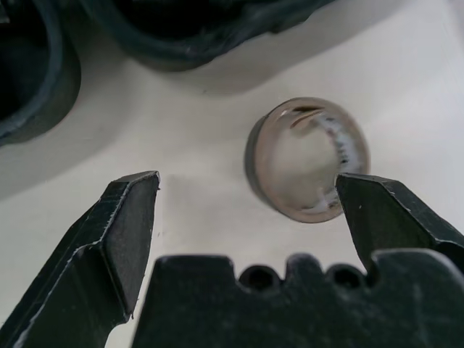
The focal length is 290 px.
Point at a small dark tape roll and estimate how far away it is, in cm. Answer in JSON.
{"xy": [308, 159], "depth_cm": 12.6}
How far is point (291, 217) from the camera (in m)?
0.121
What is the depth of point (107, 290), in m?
0.065
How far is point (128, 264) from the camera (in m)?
0.071
